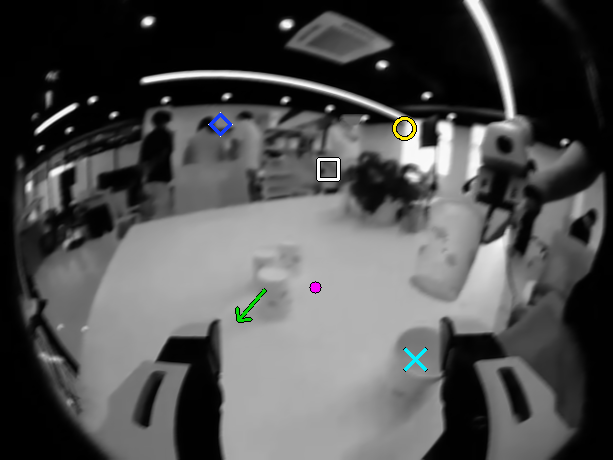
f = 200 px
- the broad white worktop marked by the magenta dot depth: 43.9 cm
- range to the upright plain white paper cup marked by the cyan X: 18.1 cm
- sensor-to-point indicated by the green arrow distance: 32.2 cm
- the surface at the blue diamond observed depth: 394.9 cm
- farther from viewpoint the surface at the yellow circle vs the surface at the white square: The surface at the yellow circle
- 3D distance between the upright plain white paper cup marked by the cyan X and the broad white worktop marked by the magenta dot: 28.6 cm
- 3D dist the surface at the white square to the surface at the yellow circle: 486.2 cm
